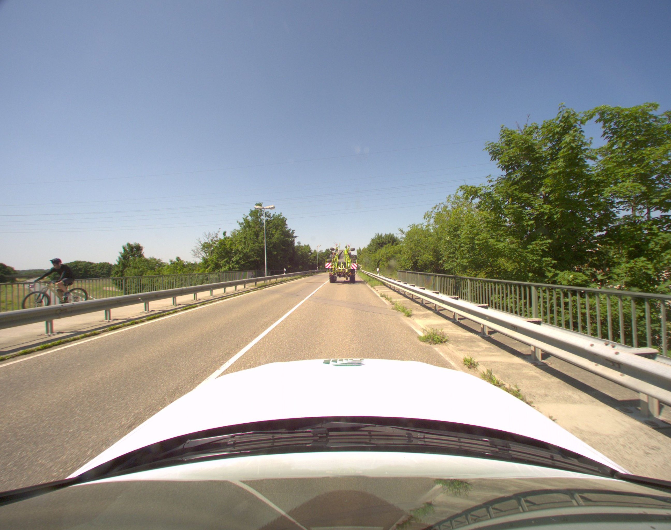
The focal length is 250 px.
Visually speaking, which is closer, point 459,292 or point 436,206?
point 459,292

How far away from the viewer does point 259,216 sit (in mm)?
34498

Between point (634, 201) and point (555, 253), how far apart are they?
78.4 inches

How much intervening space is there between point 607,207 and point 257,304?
1180 cm

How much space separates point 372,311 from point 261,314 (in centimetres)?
361

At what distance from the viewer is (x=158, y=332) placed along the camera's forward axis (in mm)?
5687

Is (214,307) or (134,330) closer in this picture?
(134,330)

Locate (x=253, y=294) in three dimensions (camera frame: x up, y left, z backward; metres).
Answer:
(-1.65, 4.61, -13.38)

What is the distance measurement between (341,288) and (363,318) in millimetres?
9839

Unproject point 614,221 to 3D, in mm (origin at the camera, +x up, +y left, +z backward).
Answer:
(1281, -8383, -7676)

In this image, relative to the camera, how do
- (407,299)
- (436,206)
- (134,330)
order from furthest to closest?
1. (436,206)
2. (407,299)
3. (134,330)

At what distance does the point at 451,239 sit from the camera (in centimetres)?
835

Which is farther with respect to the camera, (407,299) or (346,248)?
(346,248)

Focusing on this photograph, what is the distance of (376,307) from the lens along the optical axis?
9.01 metres

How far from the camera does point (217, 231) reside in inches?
1177

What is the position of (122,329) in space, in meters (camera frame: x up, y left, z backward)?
(-1.59, 5.30, -6.11)

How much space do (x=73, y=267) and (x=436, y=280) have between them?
13538 millimetres

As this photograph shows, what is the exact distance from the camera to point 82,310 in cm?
593

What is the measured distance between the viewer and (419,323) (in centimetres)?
637

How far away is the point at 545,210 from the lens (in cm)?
649

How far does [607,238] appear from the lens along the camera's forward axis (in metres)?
7.44

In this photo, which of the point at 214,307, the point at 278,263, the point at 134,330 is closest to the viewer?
the point at 134,330

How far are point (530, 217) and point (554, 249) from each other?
1.37 m
